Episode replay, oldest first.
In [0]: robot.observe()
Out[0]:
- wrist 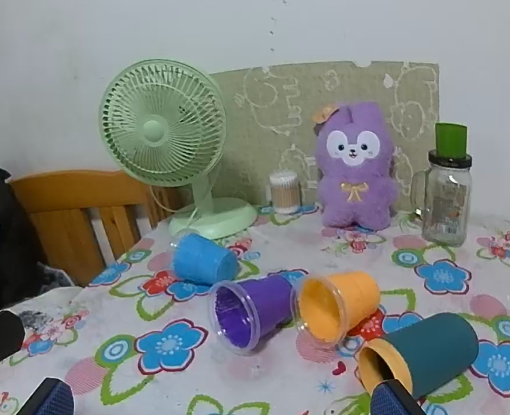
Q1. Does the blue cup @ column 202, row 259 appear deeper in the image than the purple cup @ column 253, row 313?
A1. Yes

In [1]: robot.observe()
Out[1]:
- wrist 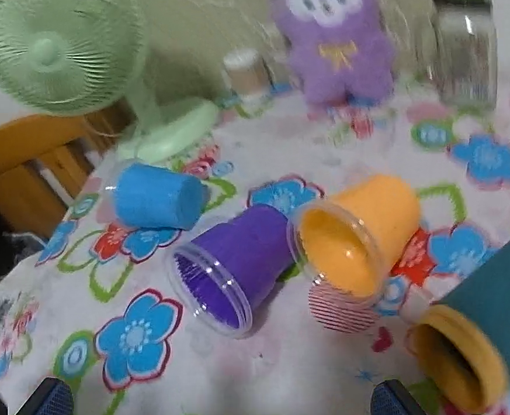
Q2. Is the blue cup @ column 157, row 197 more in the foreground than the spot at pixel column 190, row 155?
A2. Yes

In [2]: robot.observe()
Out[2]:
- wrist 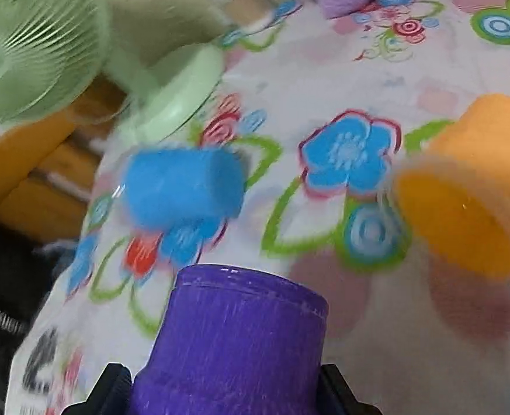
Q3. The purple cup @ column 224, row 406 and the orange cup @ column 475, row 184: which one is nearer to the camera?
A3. The purple cup, it seems.

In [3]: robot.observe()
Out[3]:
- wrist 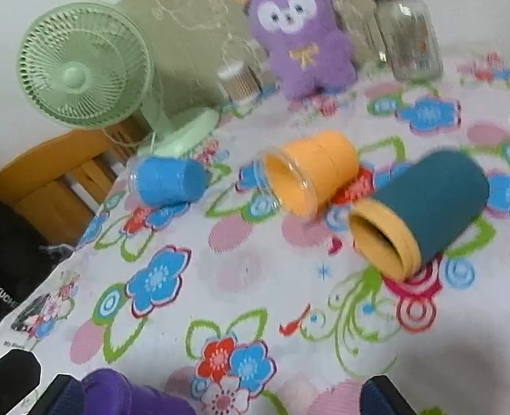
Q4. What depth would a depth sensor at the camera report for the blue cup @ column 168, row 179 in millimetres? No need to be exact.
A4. It's about 432 mm away.

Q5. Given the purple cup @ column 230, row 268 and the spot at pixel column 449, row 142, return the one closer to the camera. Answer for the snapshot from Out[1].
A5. the purple cup @ column 230, row 268

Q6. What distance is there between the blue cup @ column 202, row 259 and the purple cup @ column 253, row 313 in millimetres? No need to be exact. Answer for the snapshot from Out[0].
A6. 154 mm or so.

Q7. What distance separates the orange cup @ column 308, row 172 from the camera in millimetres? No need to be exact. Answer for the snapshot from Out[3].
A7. I'd estimate 301 mm.

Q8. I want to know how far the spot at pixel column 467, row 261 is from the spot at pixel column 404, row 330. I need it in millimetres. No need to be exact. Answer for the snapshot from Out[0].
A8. 257 mm

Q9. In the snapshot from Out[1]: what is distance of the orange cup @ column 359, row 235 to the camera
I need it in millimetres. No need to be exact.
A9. I'd say 207 mm.

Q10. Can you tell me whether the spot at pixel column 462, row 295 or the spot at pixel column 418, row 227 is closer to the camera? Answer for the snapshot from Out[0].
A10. It's the spot at pixel column 462, row 295.

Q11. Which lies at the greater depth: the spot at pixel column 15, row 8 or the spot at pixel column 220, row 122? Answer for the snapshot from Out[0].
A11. The spot at pixel column 15, row 8, it's more distant.

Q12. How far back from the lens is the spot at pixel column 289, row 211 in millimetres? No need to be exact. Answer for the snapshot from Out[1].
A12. 328 mm from the camera.

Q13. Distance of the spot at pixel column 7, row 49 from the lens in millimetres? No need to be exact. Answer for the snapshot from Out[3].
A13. That's 632 mm.

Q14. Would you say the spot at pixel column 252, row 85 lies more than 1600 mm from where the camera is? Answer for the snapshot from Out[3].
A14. No

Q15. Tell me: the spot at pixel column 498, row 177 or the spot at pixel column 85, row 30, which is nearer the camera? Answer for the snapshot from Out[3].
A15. The spot at pixel column 498, row 177 is closer to the camera.

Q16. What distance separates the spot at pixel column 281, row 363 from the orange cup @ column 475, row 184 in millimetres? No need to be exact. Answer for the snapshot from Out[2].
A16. Straight line: 92 mm.

